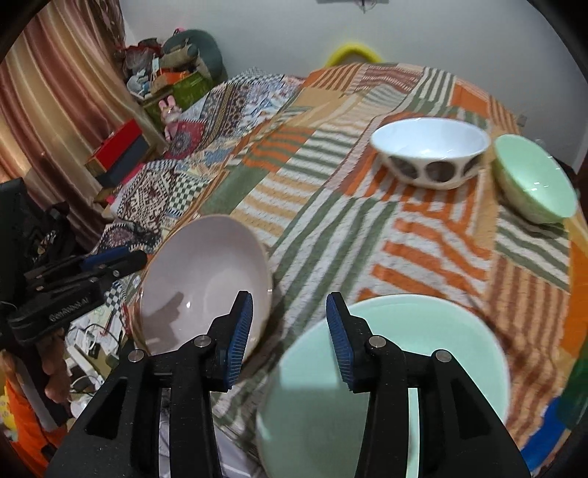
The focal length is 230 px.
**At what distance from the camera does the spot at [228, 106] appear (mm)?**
754 mm

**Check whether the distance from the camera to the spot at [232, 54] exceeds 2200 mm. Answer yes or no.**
no

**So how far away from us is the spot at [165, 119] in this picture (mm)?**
764 mm

